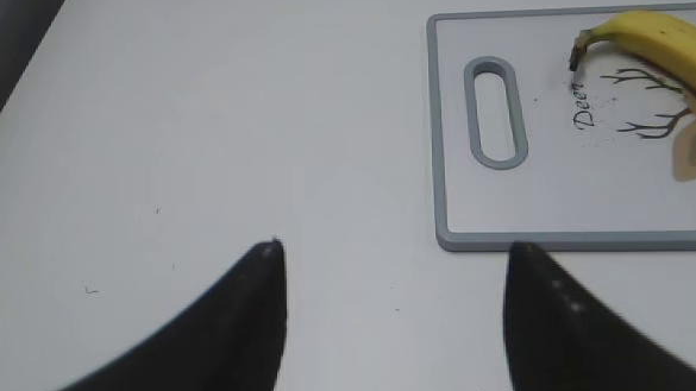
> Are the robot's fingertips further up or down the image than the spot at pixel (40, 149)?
down
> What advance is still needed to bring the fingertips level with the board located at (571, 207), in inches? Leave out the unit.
9
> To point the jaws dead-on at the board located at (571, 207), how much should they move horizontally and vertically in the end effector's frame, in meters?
right: 0.12 / down: 0.11
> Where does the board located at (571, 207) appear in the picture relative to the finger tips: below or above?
above
